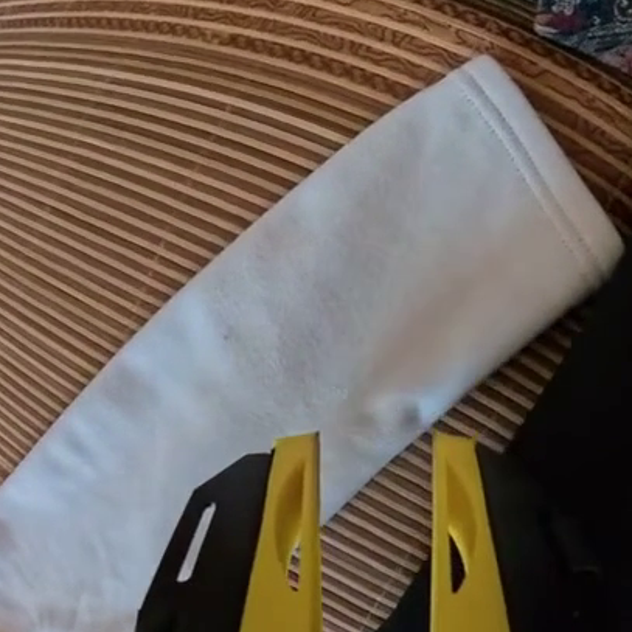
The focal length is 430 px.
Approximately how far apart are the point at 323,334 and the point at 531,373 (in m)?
0.094

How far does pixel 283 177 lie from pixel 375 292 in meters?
0.071

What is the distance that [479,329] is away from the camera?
17.9 centimetres

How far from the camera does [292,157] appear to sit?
0.210 m

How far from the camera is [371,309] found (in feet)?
0.629

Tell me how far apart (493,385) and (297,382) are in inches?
3.46

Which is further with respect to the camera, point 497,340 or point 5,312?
point 5,312

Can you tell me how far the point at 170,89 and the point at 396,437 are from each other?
22.1 cm

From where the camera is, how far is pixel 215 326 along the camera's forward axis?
0.682 ft

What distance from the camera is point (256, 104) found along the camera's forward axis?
217 mm

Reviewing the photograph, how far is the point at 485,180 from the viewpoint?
0.600 ft

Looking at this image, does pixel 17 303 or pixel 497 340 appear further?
pixel 17 303

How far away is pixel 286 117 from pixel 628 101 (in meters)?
0.165

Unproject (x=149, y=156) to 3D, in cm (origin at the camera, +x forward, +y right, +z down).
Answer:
(22.9, -8.9, -9.0)

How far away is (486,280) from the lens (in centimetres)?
18.1

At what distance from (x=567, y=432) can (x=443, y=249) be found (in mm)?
93

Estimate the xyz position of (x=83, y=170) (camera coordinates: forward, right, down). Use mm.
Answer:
(241, -135, -92)

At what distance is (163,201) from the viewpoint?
0.737 feet

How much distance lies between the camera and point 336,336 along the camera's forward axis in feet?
0.637

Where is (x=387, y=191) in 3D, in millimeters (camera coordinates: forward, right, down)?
(194, 30, -56)
